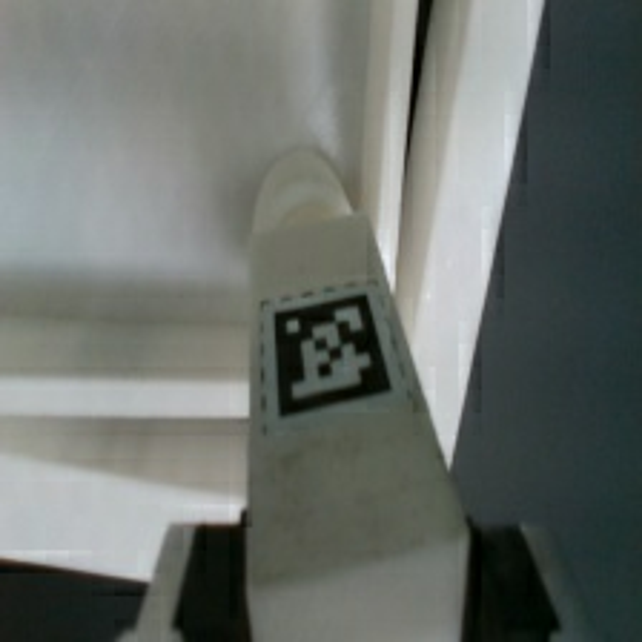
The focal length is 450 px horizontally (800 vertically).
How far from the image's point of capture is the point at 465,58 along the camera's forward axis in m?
0.125

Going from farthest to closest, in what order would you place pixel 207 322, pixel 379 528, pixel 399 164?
1. pixel 207 322
2. pixel 399 164
3. pixel 379 528

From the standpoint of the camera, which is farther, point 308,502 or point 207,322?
point 207,322

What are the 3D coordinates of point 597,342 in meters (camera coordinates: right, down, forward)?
(0.110, 0.006, 0.184)

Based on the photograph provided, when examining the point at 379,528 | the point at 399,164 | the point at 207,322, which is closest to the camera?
the point at 379,528

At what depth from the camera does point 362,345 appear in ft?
0.288

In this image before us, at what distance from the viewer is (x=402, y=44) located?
12.6 cm

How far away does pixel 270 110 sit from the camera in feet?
0.485

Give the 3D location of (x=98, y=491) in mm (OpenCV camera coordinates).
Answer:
(-68, 30, 137)

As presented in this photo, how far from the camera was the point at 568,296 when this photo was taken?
178mm

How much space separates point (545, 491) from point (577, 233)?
0.064m

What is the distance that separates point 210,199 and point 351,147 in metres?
0.048

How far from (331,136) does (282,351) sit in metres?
0.074

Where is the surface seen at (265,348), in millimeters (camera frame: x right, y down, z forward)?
(-12, 4, 90)

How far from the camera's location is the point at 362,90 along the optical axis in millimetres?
151

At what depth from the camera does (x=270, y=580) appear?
0.192 feet

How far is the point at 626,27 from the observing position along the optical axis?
160 mm

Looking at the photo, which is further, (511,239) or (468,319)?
(511,239)

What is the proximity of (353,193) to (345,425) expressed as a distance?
0.092 m

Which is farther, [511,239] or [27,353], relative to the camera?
[511,239]

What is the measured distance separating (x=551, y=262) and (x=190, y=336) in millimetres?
135

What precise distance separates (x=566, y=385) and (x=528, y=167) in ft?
0.185

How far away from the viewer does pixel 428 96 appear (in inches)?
5.34
